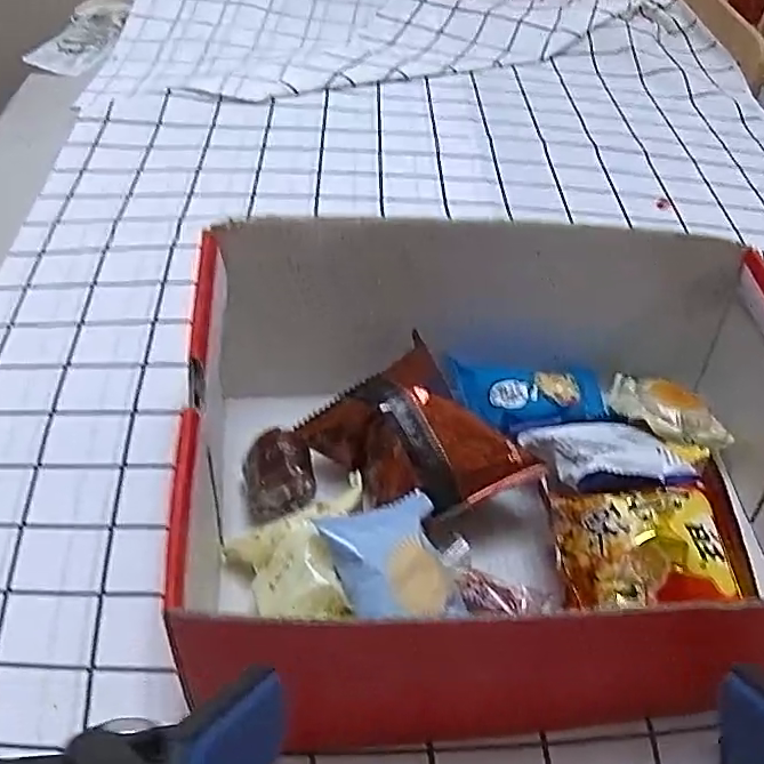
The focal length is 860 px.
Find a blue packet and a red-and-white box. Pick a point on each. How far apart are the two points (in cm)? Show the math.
Blue packet: at (395, 577), depth ~ 33.0 cm
Red-and-white box: at (306, 308), depth ~ 40.8 cm
Gap across the image ~ 13.3 cm
Depth gap = 40.8 - 33.0 = 7.8 cm
Straight-line distance = sqrt(gap across the image**2 + depth gap**2) = sqrt(13.3**2 + 7.8**2) = 15.4 cm
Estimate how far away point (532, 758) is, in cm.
33.6
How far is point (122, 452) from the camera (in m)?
0.403
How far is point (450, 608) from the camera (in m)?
0.350
